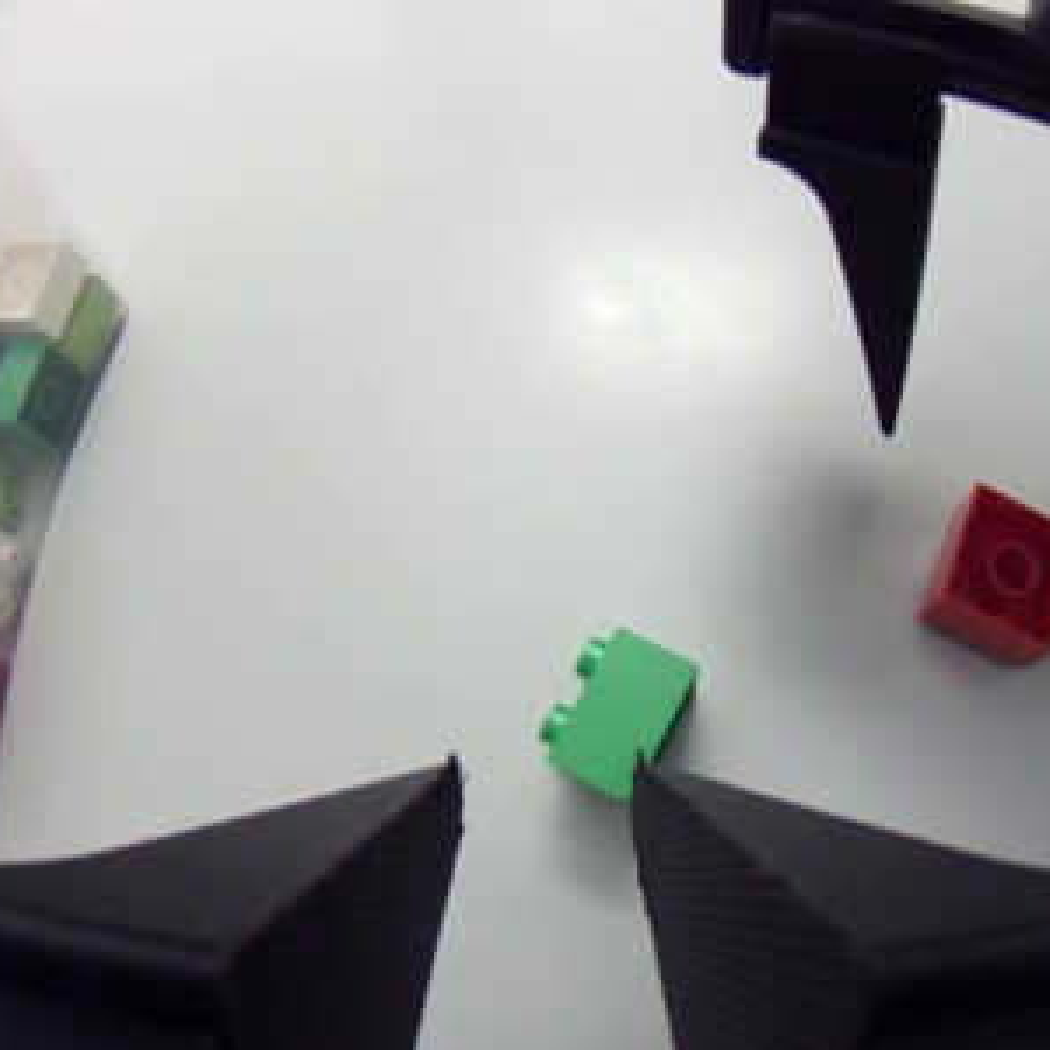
width of the green brick seen at (614, 729) - 2.0cm
object length the green brick seen at (614, 729) - 3.1cm
the green brick seen at (614, 729) z-depth - 15.7cm
